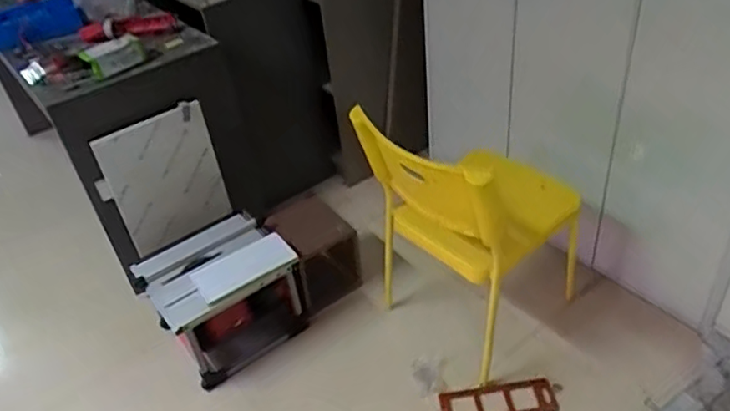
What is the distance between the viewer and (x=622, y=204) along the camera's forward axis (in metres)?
1.946

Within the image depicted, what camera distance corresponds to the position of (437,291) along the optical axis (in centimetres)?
199.8

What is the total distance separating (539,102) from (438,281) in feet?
2.255

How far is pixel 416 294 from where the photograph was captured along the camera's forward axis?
2.010m

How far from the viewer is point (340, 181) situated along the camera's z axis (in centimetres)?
259.8

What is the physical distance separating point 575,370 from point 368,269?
0.937 metres

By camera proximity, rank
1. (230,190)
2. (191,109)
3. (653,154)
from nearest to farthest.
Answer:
(653,154), (191,109), (230,190)

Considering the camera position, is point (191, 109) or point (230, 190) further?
point (230, 190)

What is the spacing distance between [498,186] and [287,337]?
957 mm

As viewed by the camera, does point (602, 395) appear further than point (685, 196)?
No

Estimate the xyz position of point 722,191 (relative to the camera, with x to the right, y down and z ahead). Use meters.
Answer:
(1.031, -0.040, 1.740)

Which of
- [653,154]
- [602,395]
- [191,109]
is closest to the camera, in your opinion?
[602,395]

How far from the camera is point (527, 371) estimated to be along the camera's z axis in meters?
1.807

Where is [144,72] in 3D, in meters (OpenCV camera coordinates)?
(-0.685, -0.413, 1.873)

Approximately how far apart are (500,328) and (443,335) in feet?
0.587

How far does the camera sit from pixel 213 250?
1.890 meters

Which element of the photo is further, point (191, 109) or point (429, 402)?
point (191, 109)

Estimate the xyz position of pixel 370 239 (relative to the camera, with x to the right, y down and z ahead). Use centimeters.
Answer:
(2.2, 13.7, 244.3)

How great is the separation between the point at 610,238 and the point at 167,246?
4.772 ft

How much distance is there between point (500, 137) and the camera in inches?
87.49

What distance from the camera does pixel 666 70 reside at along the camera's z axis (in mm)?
1644

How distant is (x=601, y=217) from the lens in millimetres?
1996

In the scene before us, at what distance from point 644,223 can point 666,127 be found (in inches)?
13.85
